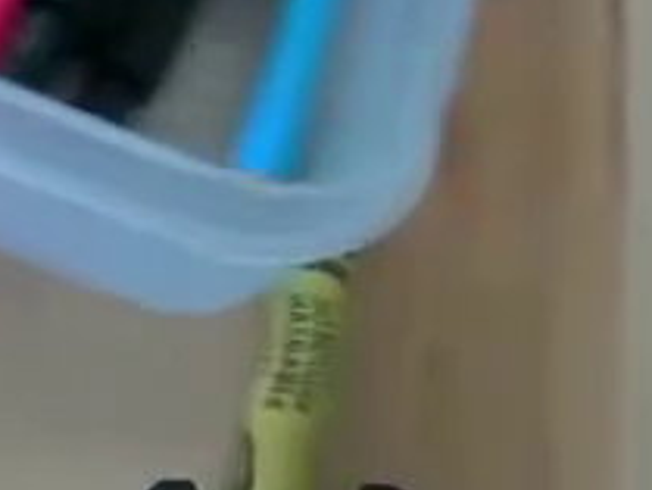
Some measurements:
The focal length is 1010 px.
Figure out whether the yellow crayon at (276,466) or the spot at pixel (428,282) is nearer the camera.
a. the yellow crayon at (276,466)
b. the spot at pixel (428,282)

a. the yellow crayon at (276,466)

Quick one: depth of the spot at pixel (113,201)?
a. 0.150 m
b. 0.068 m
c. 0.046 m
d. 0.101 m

d. 0.101 m

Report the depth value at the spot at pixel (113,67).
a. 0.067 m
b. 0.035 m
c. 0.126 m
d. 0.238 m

c. 0.126 m

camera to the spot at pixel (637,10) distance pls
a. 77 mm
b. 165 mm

b. 165 mm

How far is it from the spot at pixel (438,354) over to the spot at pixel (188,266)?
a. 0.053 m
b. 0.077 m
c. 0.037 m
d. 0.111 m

c. 0.037 m

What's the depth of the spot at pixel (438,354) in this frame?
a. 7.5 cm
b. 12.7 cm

b. 12.7 cm

